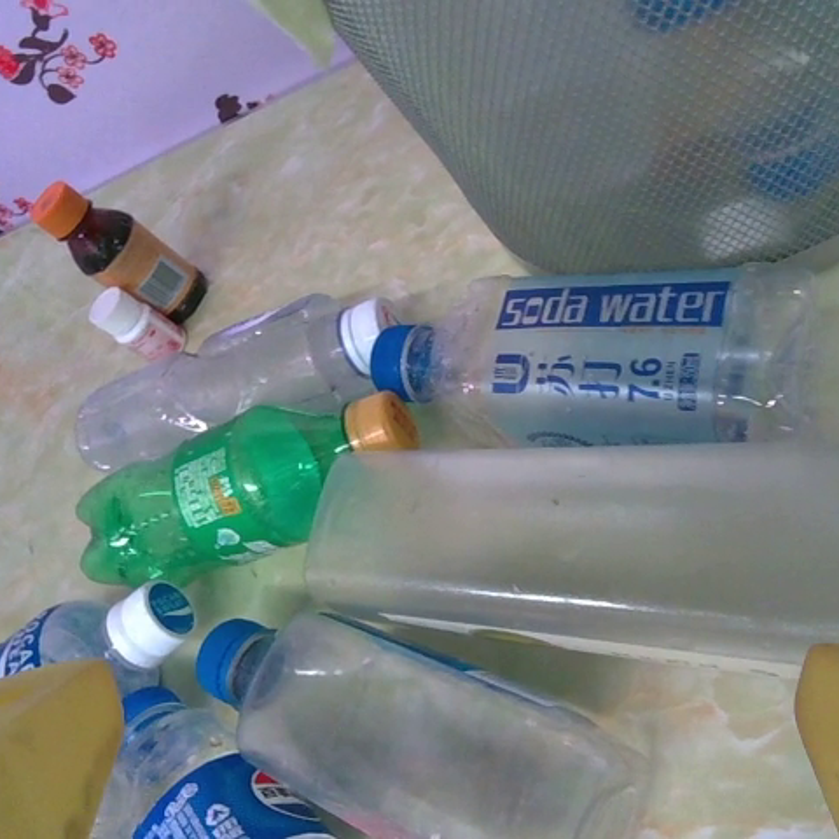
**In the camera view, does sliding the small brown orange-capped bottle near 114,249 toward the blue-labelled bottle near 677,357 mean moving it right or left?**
right

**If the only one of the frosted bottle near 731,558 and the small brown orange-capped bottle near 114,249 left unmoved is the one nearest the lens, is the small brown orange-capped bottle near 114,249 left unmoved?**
no

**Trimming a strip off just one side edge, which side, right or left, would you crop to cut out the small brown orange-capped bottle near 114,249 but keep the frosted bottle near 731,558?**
left

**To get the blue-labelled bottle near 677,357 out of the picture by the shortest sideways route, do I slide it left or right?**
right

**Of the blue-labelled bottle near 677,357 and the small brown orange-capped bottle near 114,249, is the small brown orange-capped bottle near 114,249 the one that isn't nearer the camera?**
yes

